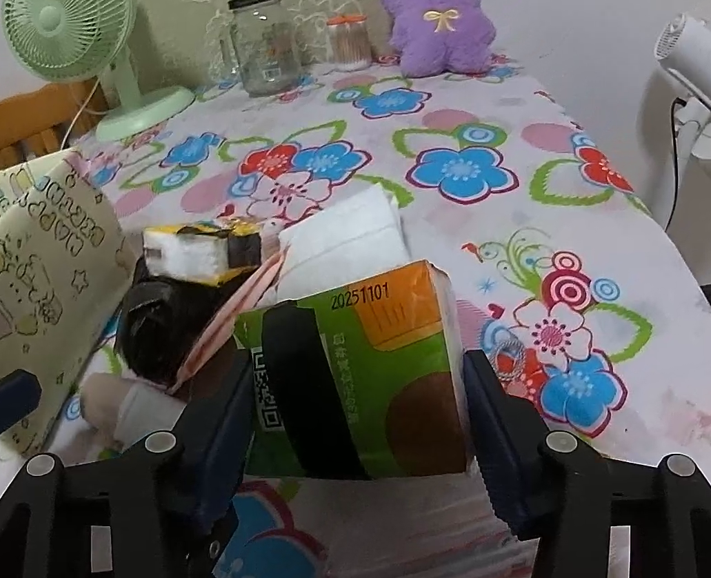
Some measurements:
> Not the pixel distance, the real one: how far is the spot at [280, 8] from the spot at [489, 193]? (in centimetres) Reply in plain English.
Just about 39.3 cm.
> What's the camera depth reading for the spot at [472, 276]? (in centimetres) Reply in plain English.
Estimated at 21.7 cm.
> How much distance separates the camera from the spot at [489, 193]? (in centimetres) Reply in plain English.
I'd say 27.0 cm.
